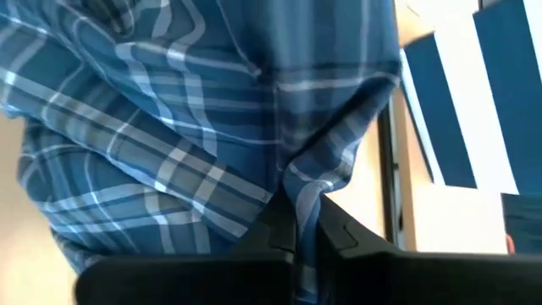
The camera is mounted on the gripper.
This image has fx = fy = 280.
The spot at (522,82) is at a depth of 45.1 centimeters.
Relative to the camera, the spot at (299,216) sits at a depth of 7.9 centimeters.
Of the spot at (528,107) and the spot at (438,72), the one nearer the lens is the spot at (528,107).
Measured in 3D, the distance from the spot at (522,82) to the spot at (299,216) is 56.9 centimeters.
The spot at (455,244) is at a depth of 72.1 centimeters.
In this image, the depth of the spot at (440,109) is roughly 57.2 centimeters.
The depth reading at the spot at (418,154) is 64.0 centimeters.
